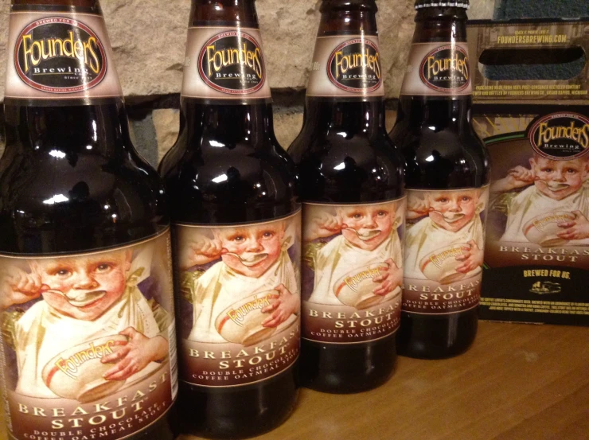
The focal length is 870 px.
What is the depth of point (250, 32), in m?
0.37
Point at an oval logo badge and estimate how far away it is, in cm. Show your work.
Position in the image: (60, 56)
Edges: (15, 48), (106, 64)
Apparent size = √((106 - 15)² + (64 - 48)²) = 92 px
True size ≈ 3.4 cm
Depth = focal length · true size / apparent size = 870 · 3.4 / 92 = 32.2 cm
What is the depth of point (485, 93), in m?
0.49
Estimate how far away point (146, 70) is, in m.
0.41
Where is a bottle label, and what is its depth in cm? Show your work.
Position in the image: (239, 301)
Edges: (228, 385), (248, 224)
Apparent size = √((248 - 228)² + (385 - 224)²) = 162 px
True size ≈ 6.9 cm
Depth = focal length · true size / apparent size = 870 · 6.9 / 162 = 37.1 cm
